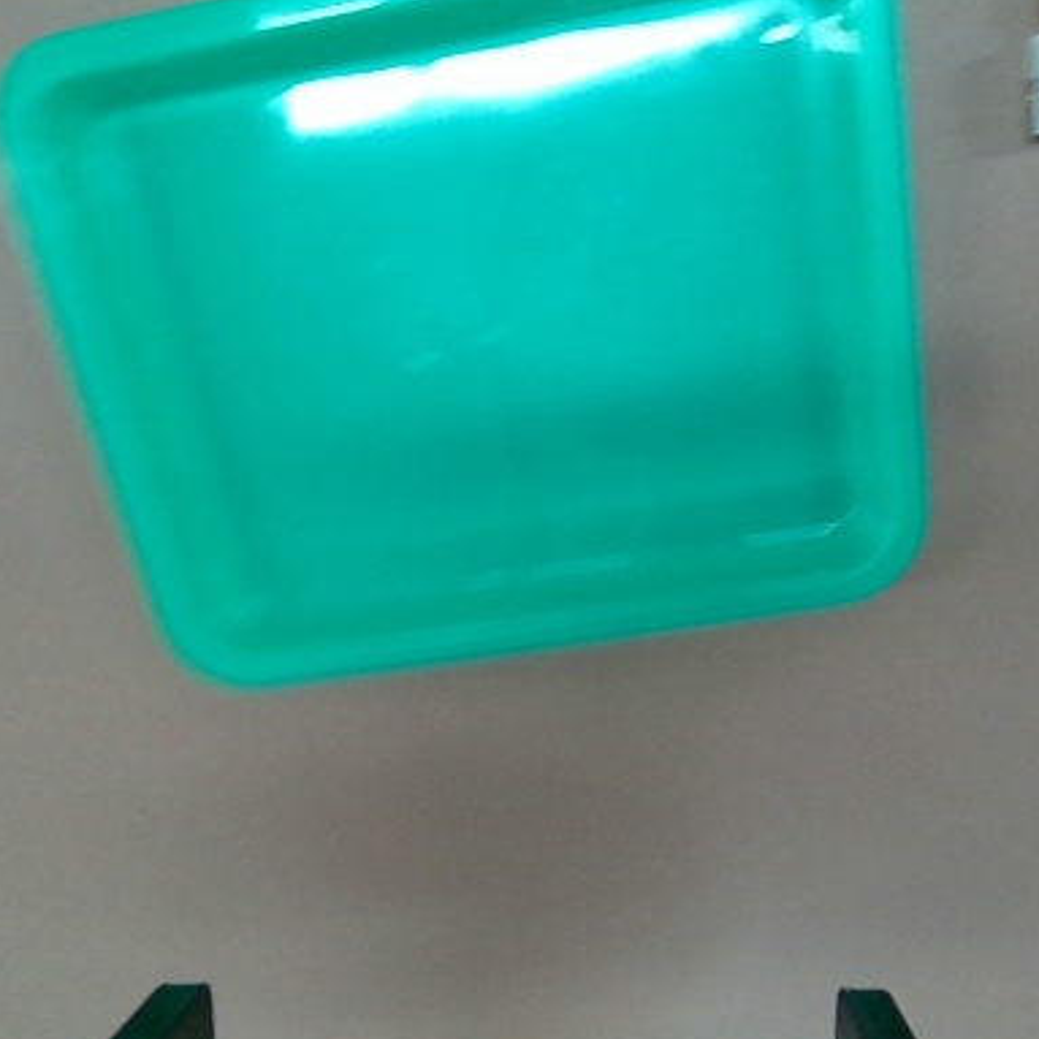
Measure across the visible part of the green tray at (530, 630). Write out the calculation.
Real size ≈ 33.0 cm
Opposite edges: (64, 363), (912, 239)
Size in pixels = √((912 - 64)² + (363 - 239)²) = 857 px
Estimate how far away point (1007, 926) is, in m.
0.547
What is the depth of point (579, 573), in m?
0.475
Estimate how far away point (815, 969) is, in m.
0.561
